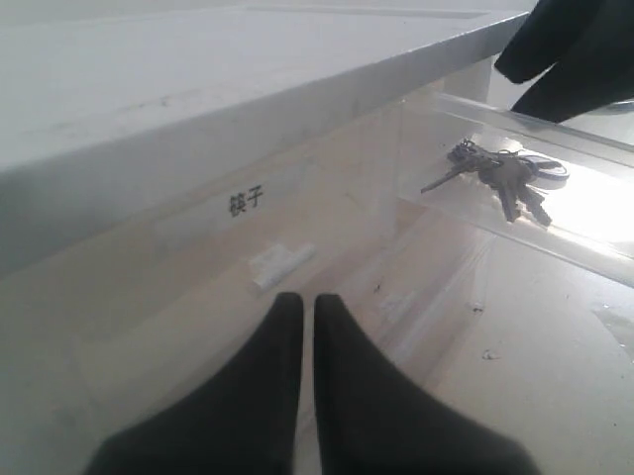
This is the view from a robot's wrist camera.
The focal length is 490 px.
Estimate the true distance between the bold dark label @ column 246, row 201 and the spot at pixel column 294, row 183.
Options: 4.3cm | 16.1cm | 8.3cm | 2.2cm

2.2cm

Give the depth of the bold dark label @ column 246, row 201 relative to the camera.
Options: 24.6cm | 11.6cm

11.6cm

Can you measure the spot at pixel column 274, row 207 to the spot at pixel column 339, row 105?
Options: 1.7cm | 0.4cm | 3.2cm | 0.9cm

3.2cm

